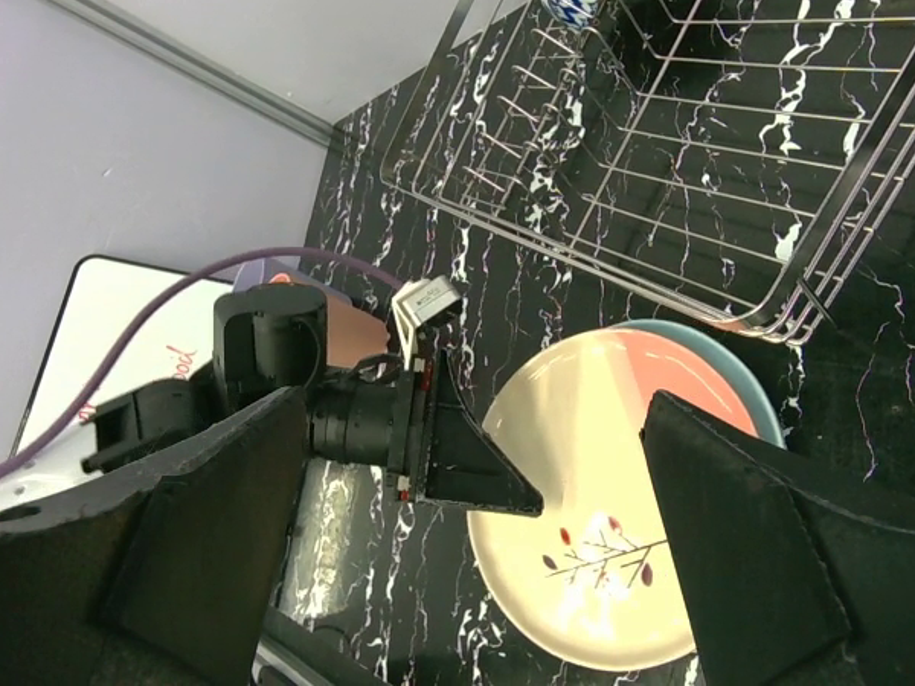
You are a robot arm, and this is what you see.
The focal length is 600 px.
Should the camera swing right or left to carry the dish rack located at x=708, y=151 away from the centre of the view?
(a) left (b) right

a

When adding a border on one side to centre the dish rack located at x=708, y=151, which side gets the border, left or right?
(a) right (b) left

a

